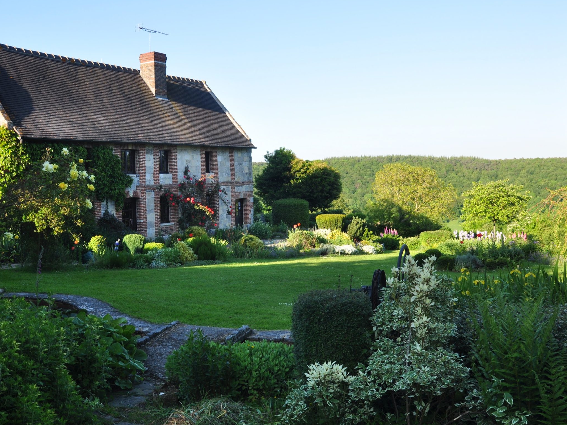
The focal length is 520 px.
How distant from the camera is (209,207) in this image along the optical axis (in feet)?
79.8

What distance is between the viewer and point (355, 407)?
3651mm

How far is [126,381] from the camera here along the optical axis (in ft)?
15.2

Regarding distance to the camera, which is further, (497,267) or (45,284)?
(497,267)

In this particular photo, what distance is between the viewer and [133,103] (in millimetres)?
22669

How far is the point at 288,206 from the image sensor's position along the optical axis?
28.4m

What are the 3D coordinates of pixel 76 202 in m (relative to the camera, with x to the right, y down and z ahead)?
(-4.50, -0.22, 11.18)

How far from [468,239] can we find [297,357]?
14.4 m

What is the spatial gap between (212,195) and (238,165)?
2.75 metres

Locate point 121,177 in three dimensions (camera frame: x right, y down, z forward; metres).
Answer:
(-6.31, -1.37, 20.17)

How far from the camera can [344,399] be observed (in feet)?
12.0

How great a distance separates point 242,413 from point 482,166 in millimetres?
60625

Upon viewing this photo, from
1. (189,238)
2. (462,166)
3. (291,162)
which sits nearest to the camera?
(189,238)

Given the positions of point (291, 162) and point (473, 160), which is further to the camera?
point (473, 160)

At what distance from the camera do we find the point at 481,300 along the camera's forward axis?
4037 millimetres

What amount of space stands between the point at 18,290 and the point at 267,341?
536cm

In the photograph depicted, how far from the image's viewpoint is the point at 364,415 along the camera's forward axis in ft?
11.8

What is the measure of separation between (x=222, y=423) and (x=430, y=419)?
4.76ft

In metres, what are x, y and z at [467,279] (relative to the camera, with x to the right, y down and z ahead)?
(2.09, 0.76, 6.03)

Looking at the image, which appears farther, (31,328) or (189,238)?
(189,238)

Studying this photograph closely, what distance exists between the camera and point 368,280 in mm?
12433

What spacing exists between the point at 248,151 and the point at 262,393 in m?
23.3

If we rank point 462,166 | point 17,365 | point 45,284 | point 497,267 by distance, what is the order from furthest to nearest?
point 462,166
point 497,267
point 45,284
point 17,365
